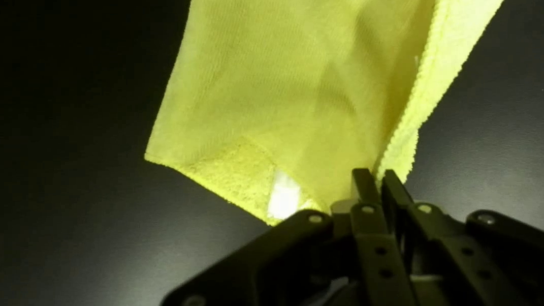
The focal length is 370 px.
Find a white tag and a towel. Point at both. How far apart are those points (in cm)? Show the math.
White tag: at (284, 195), depth ≈ 23.4 cm
Towel: at (284, 73), depth ≈ 21.8 cm
Offset in the image plane ≈ 7.3 cm
Depth offset = 23.4 − 21.8 = 1.6 cm
Total distance = √(offset in the image plane² + depth offset²) = √(7.3² + 1.6²) = 7.5 cm
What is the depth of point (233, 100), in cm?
22.0
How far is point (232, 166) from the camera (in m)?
0.235
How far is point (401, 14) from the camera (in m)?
0.192
